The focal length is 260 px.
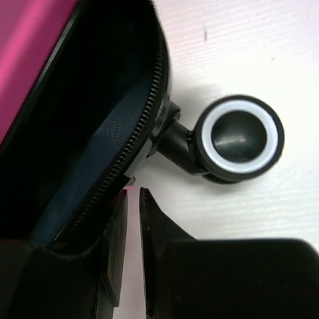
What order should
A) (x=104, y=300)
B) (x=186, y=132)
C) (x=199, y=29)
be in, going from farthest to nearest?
(x=199, y=29), (x=186, y=132), (x=104, y=300)

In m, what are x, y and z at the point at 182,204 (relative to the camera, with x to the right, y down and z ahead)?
(0.018, 0.035, 0.209)

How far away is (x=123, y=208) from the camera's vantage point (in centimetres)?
13.0

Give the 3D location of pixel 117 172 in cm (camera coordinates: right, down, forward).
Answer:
(-1.8, 0.6, 11.4)

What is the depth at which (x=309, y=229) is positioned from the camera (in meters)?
0.197

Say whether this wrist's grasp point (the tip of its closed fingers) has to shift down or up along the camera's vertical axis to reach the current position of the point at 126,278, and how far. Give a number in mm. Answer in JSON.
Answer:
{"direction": "down", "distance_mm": 75}

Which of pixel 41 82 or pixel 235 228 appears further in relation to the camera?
pixel 235 228

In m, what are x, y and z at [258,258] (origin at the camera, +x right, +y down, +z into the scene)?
(0.012, 0.012, 0.033)

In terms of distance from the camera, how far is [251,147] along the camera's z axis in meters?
0.161

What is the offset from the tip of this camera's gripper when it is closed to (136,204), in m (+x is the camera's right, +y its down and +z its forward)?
(-0.004, 0.016, 0.065)

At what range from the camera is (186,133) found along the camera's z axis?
0.176 meters

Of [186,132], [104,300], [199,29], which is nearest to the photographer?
[104,300]

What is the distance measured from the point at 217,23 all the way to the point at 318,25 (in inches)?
3.02

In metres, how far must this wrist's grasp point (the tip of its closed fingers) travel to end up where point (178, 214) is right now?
0.071

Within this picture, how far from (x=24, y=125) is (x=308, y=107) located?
0.199 m

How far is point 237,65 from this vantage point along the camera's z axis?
0.215 metres

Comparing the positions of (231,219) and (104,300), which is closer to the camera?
(104,300)

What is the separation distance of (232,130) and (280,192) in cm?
7.3

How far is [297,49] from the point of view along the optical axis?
212 mm

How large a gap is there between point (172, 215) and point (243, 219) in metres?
0.054

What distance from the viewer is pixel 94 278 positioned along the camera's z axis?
6.4 centimetres

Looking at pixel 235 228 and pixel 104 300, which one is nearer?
pixel 104 300

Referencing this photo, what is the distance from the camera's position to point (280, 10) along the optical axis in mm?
217

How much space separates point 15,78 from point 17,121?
1.6 centimetres

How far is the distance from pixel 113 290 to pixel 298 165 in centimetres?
16.9

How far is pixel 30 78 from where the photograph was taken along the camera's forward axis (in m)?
0.095

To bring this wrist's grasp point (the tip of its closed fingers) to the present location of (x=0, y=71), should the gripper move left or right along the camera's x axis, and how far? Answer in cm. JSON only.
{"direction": "left", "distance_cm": 3.9}
